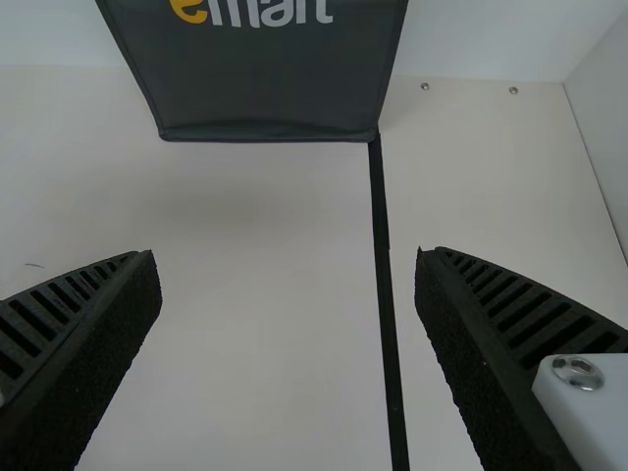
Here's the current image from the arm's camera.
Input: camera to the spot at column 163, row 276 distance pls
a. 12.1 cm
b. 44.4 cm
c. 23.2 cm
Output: b.
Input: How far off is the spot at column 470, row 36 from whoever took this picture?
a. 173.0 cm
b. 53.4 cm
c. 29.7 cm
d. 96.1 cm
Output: b.
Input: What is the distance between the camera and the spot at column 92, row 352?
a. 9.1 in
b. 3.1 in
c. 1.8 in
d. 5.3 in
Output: b.
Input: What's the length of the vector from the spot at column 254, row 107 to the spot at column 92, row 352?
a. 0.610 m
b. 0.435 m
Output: b.
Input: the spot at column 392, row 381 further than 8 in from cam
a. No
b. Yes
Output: b.
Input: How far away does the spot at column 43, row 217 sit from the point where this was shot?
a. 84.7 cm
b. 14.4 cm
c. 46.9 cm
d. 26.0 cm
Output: c.
